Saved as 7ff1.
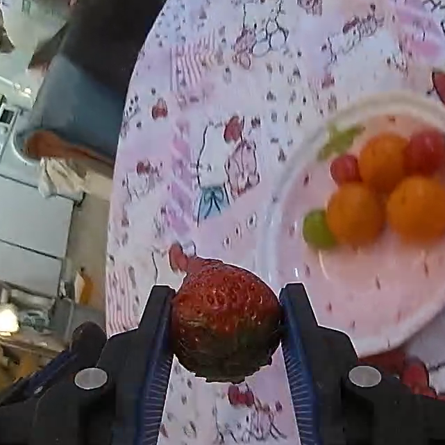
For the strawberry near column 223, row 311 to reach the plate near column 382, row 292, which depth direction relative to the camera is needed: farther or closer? farther
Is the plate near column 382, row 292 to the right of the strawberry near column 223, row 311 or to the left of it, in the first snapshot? right
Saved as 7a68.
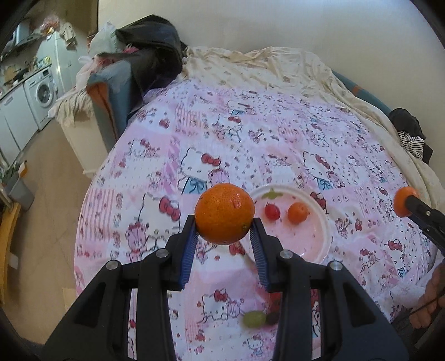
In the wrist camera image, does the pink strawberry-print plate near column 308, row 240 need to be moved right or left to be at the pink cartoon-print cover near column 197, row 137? left
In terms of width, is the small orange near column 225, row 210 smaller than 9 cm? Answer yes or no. yes
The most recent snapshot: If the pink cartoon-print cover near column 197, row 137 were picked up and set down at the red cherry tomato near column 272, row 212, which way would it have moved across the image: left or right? right
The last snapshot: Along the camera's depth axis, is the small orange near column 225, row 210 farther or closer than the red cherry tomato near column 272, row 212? closer
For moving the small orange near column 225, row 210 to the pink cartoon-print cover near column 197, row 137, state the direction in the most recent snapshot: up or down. up
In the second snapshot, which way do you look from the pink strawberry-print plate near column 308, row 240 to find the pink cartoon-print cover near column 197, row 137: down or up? up
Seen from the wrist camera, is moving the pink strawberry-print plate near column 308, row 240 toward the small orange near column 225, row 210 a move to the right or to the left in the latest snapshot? left
